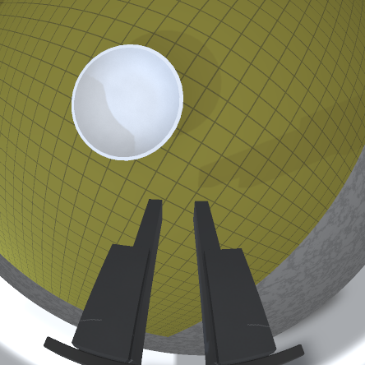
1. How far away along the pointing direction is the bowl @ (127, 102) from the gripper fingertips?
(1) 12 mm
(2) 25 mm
2
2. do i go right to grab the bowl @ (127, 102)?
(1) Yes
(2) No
2
